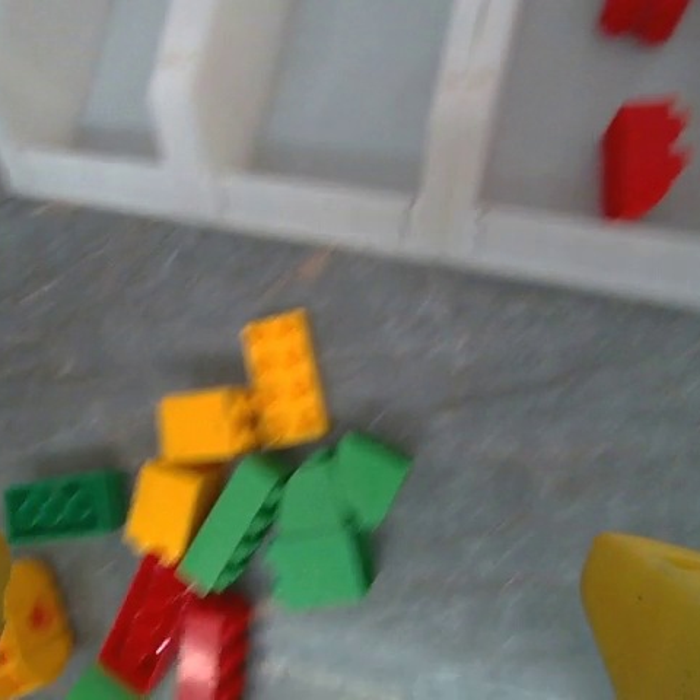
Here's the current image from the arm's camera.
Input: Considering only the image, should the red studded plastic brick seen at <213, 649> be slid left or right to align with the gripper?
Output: right
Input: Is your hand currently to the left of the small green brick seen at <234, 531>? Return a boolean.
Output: false
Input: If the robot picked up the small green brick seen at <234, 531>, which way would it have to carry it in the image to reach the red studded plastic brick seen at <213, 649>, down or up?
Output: down
